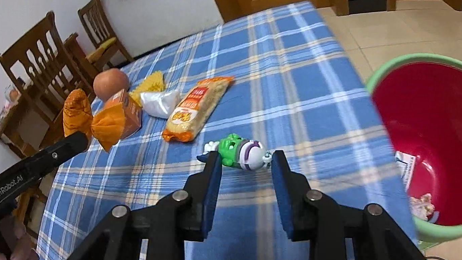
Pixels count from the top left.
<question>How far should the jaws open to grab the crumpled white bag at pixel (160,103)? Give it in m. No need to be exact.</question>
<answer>0.03</answer>
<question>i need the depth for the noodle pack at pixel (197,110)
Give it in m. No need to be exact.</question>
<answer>0.22</answer>
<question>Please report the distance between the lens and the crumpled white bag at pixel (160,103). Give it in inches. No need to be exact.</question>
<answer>10</answer>
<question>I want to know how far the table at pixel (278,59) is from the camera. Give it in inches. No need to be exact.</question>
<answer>10</answer>
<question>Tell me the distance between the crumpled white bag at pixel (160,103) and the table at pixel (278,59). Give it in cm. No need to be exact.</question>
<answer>16</answer>
